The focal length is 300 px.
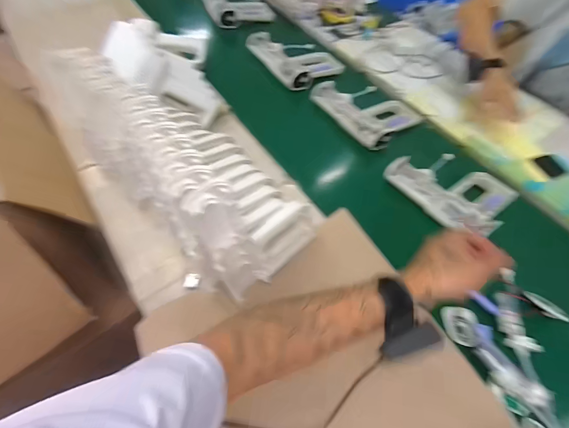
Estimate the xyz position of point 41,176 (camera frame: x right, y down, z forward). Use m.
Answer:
(-0.673, -0.103, 0.817)

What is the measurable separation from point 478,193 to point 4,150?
1.093 m

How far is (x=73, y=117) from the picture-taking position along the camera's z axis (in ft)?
1.728

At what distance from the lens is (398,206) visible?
0.606m

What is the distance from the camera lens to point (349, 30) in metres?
0.920

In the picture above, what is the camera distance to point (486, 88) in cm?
72.8

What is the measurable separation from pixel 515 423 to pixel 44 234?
77.0 cm

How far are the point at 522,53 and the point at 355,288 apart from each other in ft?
3.054

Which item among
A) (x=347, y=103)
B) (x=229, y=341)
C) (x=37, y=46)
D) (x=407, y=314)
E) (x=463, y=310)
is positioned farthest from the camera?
(x=37, y=46)

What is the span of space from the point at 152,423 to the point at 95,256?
541mm

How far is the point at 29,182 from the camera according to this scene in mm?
791

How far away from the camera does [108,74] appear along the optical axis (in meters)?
0.457

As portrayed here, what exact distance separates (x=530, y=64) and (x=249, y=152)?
83.5cm

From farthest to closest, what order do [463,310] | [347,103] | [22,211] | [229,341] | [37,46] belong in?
[37,46], [347,103], [463,310], [22,211], [229,341]

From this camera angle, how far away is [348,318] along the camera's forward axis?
0.327 metres

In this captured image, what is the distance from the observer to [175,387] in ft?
0.731

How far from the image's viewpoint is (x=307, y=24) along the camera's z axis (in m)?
0.912

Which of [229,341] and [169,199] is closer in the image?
[229,341]

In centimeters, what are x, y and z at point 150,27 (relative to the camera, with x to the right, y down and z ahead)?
(-31.6, -43.8, 69.5)

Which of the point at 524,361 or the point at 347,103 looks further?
the point at 347,103

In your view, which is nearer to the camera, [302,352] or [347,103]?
[302,352]

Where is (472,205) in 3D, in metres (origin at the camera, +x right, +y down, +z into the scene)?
(0.377, -0.018, 0.594)

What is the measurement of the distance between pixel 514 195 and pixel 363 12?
2.540 ft
